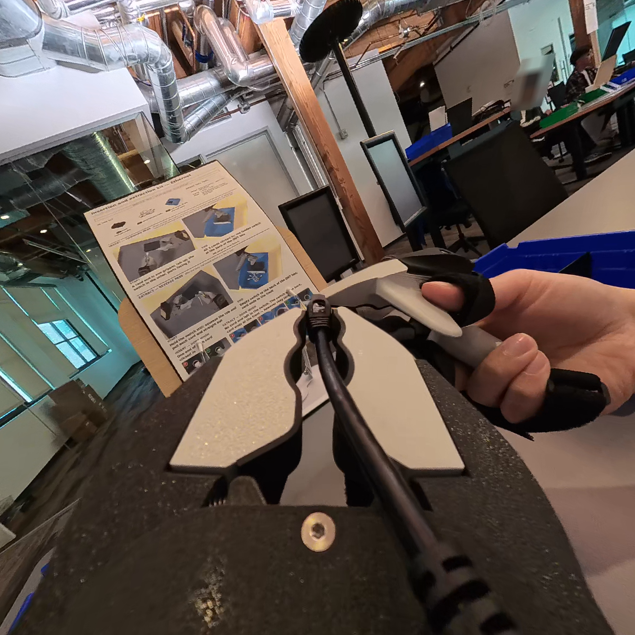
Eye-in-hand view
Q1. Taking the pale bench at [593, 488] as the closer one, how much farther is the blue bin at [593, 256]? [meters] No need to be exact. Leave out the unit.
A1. 0.2

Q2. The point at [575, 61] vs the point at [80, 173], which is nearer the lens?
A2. point at [80, 173]

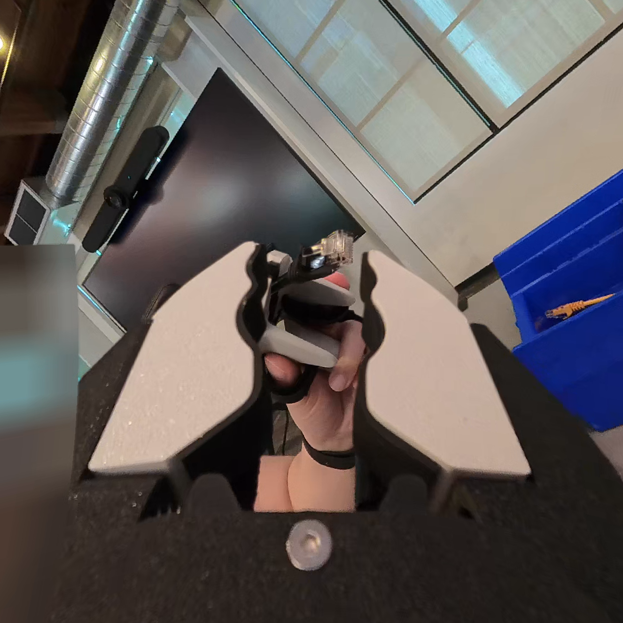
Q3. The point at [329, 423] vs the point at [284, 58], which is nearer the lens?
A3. point at [329, 423]

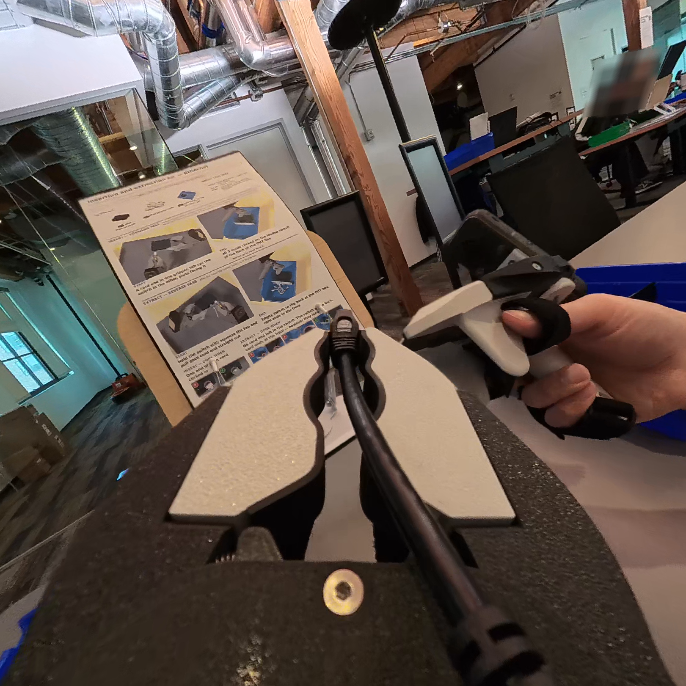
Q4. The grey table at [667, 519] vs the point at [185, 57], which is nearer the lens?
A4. grey table at [667, 519]

